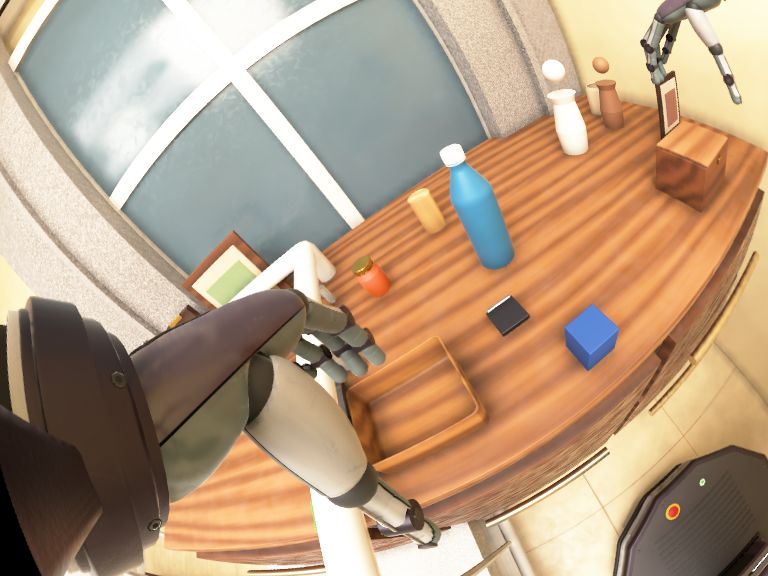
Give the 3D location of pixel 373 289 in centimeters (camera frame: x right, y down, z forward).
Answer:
(-2.1, 0.3, 58.3)

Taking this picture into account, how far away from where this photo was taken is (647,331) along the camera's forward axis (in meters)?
0.261

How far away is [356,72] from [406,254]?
538mm

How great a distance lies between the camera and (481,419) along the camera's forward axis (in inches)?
11.89

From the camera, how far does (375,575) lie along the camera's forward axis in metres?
0.175

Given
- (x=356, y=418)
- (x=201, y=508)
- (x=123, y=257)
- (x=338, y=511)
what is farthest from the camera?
(x=123, y=257)

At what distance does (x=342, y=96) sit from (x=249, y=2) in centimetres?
41.1

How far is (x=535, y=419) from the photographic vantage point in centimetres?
29.2

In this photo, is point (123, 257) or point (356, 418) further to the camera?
point (123, 257)

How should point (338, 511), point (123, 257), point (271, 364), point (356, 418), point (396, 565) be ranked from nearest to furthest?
point (271, 364), point (338, 511), point (356, 418), point (396, 565), point (123, 257)

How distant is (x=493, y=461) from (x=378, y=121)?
33.19 inches

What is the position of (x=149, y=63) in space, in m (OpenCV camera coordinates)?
(-0.655, -0.627, 0.439)

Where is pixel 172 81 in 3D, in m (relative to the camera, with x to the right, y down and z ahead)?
(-0.584, -0.571, 0.502)

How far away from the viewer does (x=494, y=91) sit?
0.673 metres

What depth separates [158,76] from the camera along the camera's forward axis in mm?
475

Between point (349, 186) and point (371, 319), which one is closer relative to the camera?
point (371, 319)

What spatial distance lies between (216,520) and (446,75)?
130.8 cm

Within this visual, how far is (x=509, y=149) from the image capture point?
709 millimetres

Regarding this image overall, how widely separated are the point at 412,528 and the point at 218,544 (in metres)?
0.620

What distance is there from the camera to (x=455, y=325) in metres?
0.452

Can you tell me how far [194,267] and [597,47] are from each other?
152.3 centimetres

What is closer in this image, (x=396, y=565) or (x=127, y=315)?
(x=396, y=565)

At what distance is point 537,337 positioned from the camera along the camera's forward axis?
1.176ft
